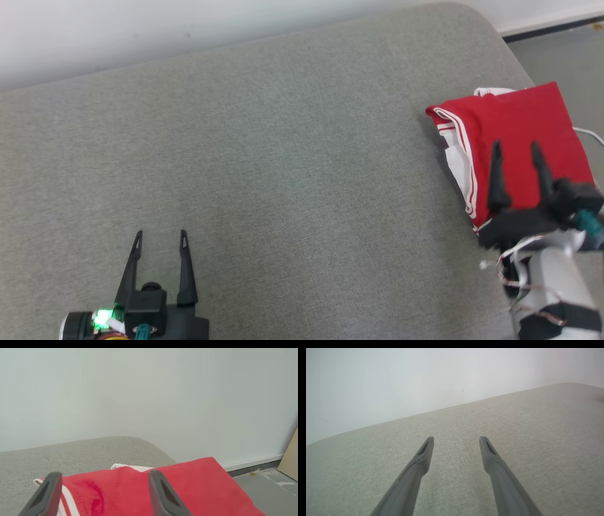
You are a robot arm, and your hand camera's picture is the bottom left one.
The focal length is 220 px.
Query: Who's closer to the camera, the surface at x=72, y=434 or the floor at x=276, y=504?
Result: surface at x=72, y=434
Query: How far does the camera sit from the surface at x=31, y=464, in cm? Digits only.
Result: 32.6
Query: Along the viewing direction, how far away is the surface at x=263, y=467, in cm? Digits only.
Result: 108.1
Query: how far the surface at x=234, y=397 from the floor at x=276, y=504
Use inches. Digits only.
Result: 17.0
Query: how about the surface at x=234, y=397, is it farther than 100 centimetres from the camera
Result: No.
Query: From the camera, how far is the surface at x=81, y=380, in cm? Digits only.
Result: 54.2
